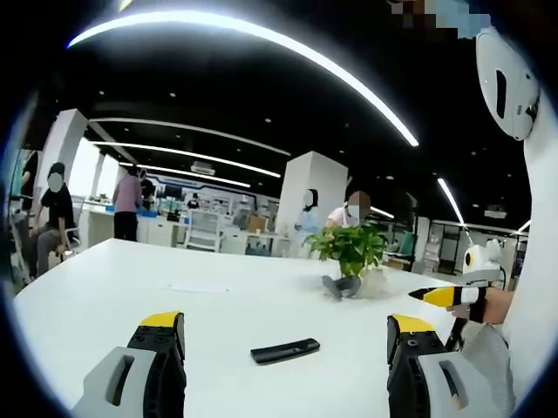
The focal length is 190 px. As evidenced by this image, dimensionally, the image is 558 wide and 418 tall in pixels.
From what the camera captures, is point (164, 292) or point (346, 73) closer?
point (164, 292)

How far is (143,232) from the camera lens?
1.881 metres

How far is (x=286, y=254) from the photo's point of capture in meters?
3.166

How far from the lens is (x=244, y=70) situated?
1.395 metres

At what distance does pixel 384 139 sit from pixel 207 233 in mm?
2768

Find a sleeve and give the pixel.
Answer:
(488, 357)

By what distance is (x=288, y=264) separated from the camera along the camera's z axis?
114.1cm

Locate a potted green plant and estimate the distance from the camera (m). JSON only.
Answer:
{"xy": [350, 246], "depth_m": 0.741}

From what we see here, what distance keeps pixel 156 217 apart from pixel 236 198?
8.599 feet

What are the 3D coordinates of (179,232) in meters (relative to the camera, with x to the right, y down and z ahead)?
(-1.526, 0.127, 2.251)

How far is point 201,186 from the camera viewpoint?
4.391 metres

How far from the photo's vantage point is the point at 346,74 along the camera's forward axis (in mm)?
1141

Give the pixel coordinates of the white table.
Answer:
(131, 287)

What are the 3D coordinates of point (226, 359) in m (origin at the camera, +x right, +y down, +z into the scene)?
(-0.114, 0.249, 0.255)

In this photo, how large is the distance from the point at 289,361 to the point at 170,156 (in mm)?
5003

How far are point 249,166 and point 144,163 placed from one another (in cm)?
291.8

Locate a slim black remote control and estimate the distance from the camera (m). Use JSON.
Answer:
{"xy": [285, 351], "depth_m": 0.299}

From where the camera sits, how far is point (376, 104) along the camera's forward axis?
1.417m

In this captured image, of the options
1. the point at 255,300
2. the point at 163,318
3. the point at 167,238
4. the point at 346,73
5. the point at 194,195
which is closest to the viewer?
the point at 163,318

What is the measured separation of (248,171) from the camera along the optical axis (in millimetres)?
4564
